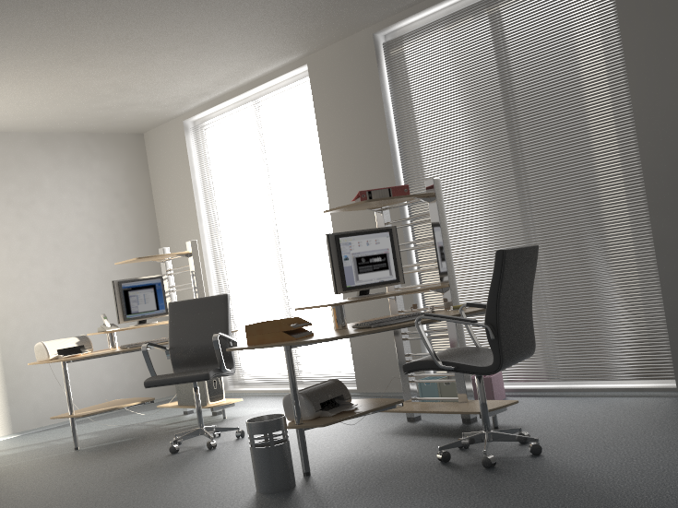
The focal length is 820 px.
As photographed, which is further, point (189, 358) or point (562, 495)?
point (189, 358)

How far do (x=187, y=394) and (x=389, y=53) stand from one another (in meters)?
3.33

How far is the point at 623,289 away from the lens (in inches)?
210

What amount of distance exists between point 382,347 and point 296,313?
3.81 ft

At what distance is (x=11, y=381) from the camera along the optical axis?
25.6 feet

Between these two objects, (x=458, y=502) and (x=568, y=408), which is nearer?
(x=458, y=502)

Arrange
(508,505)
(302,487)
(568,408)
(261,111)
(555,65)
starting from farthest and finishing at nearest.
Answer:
(261,111) → (555,65) → (568,408) → (302,487) → (508,505)

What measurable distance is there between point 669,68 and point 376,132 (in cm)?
238

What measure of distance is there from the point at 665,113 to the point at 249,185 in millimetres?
4299

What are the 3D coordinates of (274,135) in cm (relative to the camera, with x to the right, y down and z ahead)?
(-62, -113, 786)

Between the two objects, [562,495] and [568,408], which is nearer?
[562,495]

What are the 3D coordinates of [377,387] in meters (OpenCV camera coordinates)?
(0.33, 1.13, 6.91)

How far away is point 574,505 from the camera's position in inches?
127

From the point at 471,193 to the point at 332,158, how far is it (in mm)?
1437

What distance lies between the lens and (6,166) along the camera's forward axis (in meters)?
8.06

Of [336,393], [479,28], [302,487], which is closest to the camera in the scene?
[302,487]

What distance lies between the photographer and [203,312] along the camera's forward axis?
6084 mm

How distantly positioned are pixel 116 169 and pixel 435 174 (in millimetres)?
4085

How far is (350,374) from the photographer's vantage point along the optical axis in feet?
24.2

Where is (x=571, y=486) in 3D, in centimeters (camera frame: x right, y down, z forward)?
(99, 99, 349)

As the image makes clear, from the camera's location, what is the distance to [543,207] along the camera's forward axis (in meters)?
5.71

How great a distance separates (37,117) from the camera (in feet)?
25.4

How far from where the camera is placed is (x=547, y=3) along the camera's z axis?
219 inches
